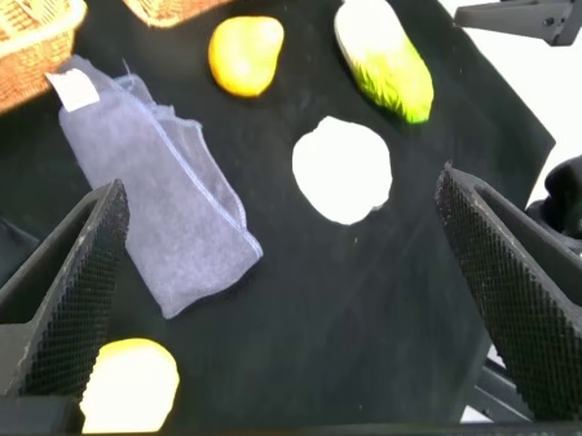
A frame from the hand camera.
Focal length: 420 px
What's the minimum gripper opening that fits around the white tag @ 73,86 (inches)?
1.0 in
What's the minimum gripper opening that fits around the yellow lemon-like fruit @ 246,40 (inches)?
2.5 in
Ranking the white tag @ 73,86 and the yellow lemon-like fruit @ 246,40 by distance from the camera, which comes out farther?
the yellow lemon-like fruit
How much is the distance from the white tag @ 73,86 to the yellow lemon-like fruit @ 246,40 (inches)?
6.4 in
